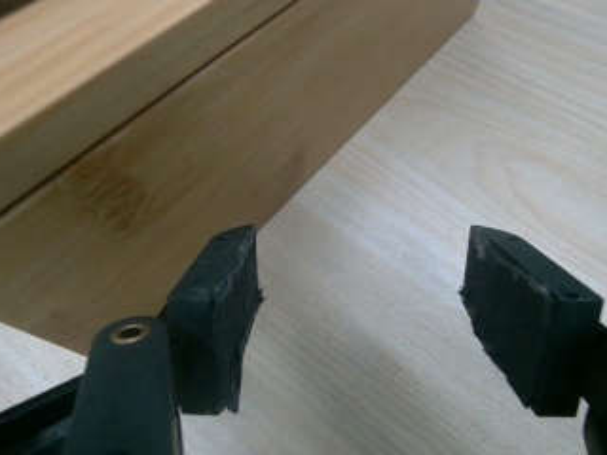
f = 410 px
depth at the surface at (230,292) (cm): 7.5
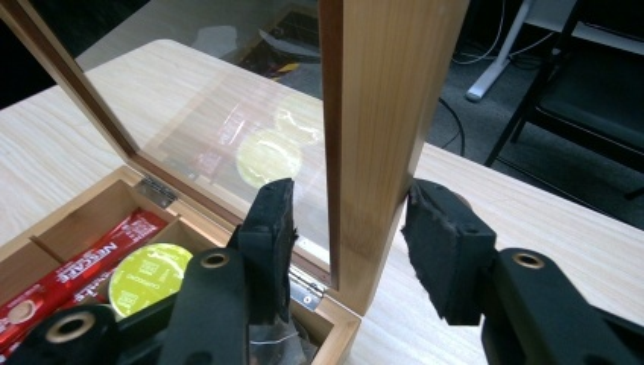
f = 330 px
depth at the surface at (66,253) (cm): 25.3
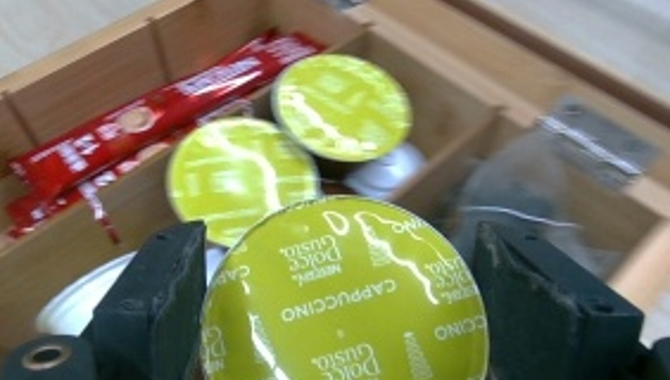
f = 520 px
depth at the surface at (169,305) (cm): 6.9
